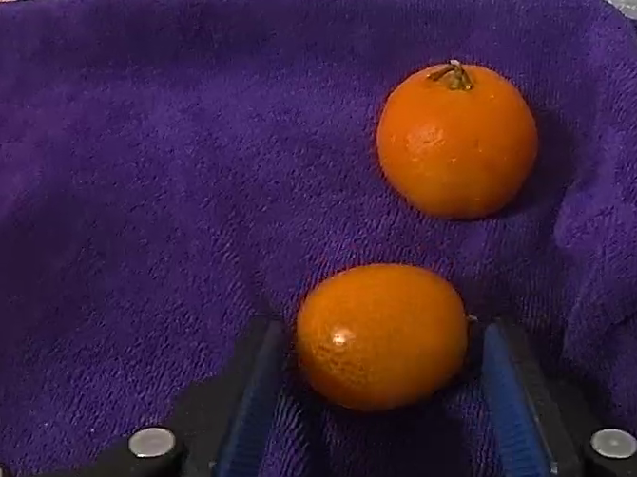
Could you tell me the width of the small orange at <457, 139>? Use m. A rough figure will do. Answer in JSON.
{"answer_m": 0.04}

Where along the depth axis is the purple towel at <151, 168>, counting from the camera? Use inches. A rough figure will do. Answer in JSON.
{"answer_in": 7}

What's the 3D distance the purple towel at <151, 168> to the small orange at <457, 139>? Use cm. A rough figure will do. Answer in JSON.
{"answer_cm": 10}

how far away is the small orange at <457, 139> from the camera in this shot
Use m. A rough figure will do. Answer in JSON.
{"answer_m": 0.14}

